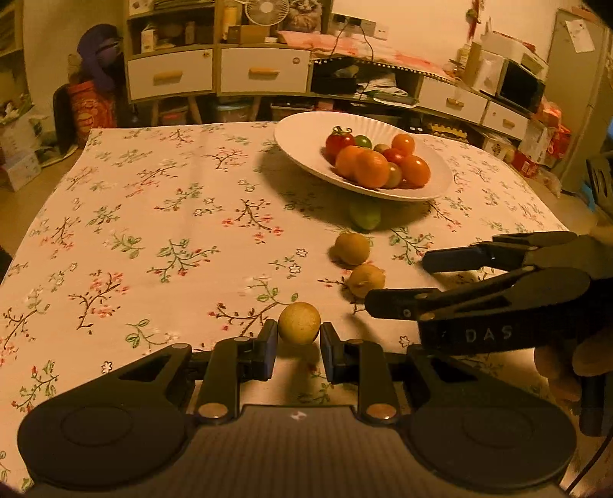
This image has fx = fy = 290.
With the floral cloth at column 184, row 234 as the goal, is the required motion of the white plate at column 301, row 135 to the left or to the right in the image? left
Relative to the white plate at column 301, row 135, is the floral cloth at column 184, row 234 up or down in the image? down
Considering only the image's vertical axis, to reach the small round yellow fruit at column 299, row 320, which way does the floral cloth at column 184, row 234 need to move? down
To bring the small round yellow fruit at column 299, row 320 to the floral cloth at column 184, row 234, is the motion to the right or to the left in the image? left
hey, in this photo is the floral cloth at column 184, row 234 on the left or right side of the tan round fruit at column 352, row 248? left
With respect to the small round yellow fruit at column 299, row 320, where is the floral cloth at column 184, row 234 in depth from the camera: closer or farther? farther
